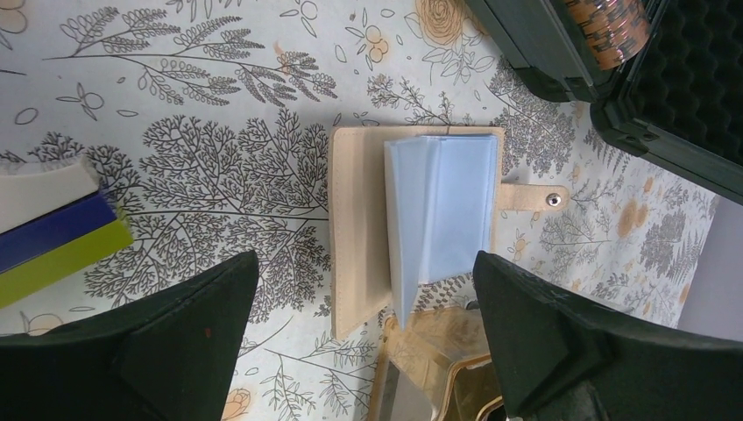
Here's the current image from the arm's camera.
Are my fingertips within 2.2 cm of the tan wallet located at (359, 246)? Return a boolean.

False

